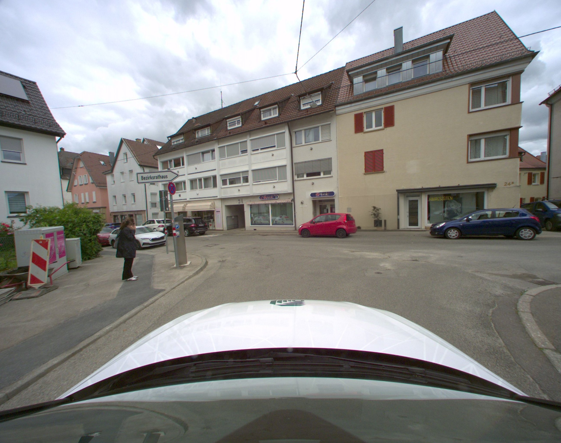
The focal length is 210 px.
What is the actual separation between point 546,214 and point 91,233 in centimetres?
2477

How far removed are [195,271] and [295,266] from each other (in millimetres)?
3146

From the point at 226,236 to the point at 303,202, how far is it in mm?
7034

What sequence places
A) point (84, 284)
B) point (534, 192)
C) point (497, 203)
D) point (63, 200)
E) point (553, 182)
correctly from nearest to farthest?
point (84, 284), point (497, 203), point (63, 200), point (553, 182), point (534, 192)

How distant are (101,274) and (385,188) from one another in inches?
624

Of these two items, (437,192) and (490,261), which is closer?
(490,261)

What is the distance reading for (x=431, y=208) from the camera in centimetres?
1395

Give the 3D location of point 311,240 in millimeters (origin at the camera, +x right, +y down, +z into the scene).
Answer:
(1608, 1190, 12479)

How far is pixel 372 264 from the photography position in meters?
6.60

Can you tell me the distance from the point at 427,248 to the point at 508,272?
302 cm

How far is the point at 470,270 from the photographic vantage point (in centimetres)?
573

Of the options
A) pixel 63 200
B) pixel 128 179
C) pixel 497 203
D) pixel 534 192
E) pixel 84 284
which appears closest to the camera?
pixel 84 284

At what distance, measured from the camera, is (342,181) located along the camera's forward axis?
53.2ft

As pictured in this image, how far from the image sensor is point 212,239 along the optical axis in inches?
634

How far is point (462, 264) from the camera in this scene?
6216 mm

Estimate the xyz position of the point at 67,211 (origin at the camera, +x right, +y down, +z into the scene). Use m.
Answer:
(-12.23, -0.52, 11.83)

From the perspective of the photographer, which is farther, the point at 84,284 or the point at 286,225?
the point at 286,225

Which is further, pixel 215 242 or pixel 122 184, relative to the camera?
pixel 122 184

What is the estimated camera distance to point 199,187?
2348cm

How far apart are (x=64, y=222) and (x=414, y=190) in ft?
63.5

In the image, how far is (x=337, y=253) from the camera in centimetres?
850

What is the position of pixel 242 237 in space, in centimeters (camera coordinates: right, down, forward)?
(-324, 132, 1624)

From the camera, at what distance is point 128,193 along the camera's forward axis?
30.0m
